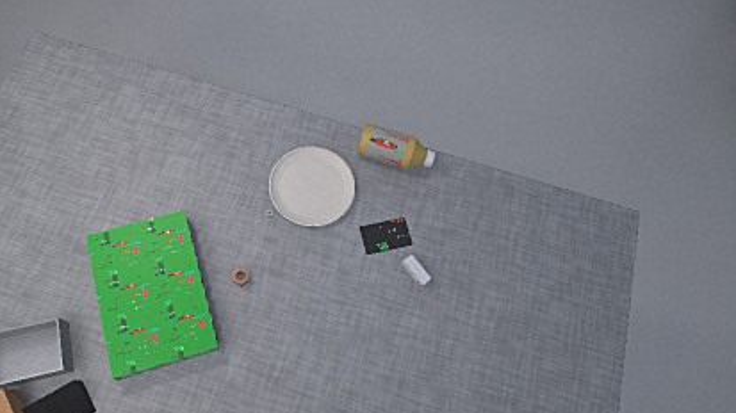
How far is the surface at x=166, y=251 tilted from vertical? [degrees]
90
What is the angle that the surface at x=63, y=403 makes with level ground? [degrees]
32
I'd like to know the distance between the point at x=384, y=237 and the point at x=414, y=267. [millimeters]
79
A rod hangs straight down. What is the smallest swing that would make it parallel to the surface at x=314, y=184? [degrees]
90
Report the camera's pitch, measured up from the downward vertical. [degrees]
23
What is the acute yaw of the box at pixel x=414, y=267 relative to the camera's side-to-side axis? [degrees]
51
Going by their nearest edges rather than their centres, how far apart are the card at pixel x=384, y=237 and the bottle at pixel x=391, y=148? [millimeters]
89
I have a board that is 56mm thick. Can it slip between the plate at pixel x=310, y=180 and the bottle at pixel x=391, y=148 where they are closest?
no
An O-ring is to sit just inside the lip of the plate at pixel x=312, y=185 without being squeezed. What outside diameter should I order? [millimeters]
149
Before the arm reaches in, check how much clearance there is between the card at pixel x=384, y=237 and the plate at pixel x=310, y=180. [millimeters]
37
